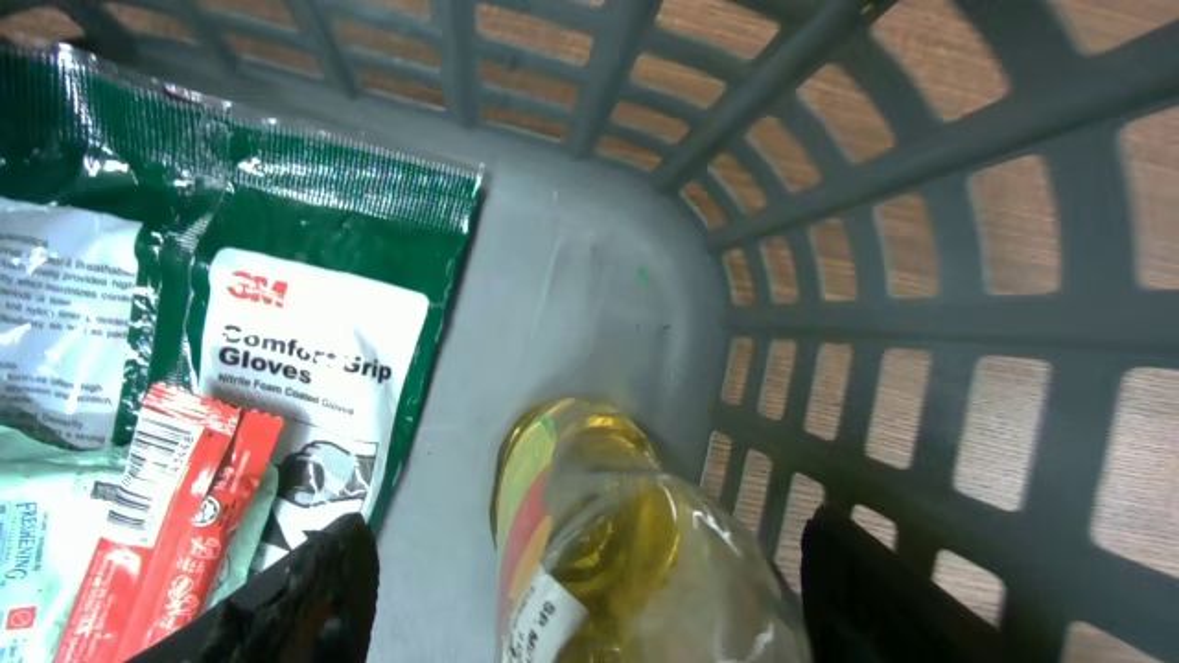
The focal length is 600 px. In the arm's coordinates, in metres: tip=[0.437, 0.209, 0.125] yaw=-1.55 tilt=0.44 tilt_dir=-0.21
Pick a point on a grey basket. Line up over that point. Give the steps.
Grey basket: pixel (857, 334)
Going straight down, the gripper lands at: (585, 544)
Gap right in the image: about 0.065 m
Gap up in the image: about 0.034 m
Image right, in the arm's axes = (cos(yaw), sin(yaw)) = (cos(-1.55), sin(-1.55)) = (0.021, -1.000)
Image up, in the arm's axes = (-sin(yaw), cos(yaw)) = (1.000, 0.021)
Move = gap right * image right + gap up * image up = 0.065 * (0.021, -1.000) + 0.034 * (1.000, 0.021) = (0.035, -0.064) m
New position = tip + move = (0.437, 0.209) + (0.035, -0.064) = (0.472, 0.145) m
Distance to move = sqrt(0.035^2 + (-0.064)^2) = 0.073 m
Lined up before the move (within 0.02 m)? 0.073 >= 0.02, so no
